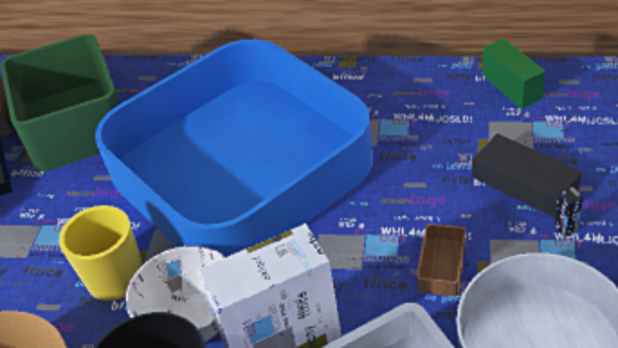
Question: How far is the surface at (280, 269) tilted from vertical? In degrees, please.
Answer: Approx. 89 deg.

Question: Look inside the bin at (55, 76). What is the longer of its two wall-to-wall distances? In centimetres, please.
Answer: Approx. 12.0cm.

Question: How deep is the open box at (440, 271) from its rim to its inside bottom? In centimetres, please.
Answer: Approx. 1.8cm.

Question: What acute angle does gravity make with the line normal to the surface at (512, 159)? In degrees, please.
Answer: Approx. 0 deg.

